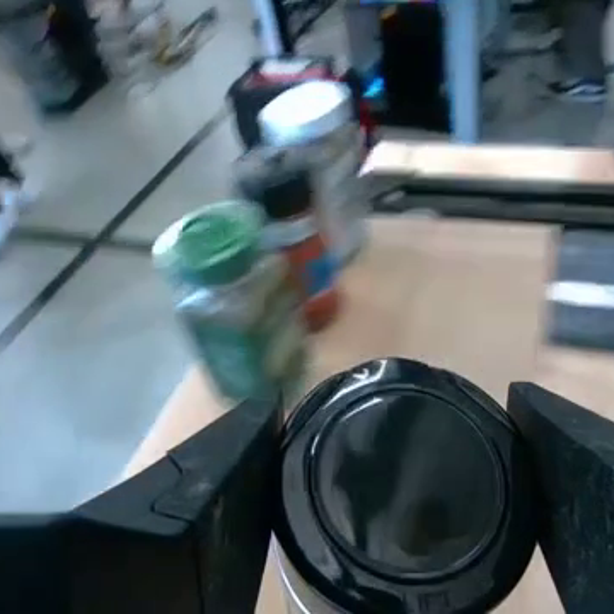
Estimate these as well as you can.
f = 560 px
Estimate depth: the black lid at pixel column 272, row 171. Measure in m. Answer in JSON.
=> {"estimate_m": 0.27}
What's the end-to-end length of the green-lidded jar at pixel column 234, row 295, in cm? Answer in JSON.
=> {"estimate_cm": 9}
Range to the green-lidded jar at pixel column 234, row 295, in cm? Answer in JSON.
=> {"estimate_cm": 24}
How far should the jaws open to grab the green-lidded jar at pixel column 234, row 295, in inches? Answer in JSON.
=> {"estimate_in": 2}
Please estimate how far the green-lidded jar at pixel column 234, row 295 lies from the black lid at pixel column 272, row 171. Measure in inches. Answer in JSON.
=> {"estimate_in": 3}
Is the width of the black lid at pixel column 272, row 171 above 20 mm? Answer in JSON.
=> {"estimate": true}
